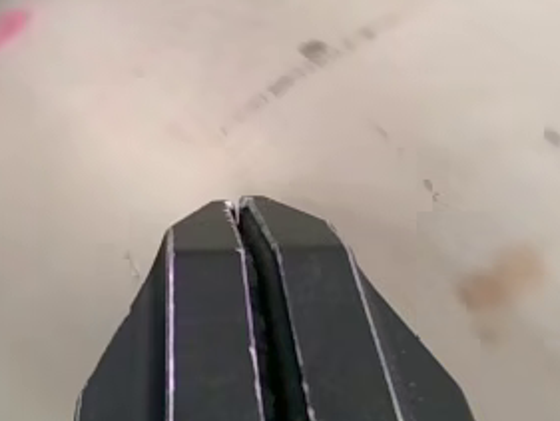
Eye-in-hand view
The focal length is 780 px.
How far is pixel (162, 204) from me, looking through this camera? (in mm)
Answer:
111 millimeters
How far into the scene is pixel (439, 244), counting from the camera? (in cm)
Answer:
11.2 centimeters
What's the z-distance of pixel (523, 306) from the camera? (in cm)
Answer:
11.0 centimeters
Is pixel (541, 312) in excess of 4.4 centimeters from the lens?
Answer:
Yes
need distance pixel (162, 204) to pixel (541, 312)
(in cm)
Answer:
5.4 centimeters
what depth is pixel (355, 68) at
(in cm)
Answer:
12.2 centimeters
